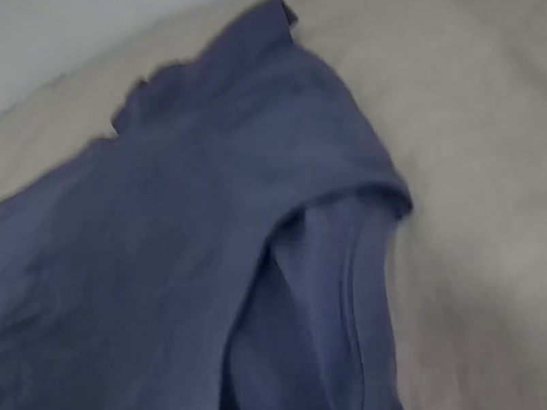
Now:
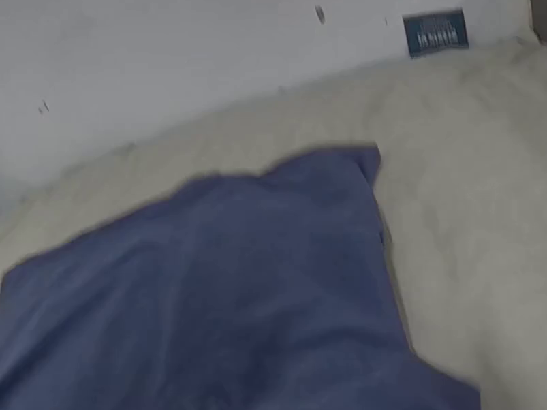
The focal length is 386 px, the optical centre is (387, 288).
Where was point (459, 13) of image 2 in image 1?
out of view
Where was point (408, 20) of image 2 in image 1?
out of view
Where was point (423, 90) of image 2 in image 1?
out of view
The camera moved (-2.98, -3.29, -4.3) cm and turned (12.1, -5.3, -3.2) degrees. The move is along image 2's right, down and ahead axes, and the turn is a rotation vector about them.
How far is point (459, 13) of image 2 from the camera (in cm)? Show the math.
Match in image 1: out of view, so can't triangulate
Estimated depth: about 92.3 cm
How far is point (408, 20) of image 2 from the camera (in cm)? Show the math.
Match in image 1: out of view, so can't triangulate
Estimated depth: about 92.7 cm
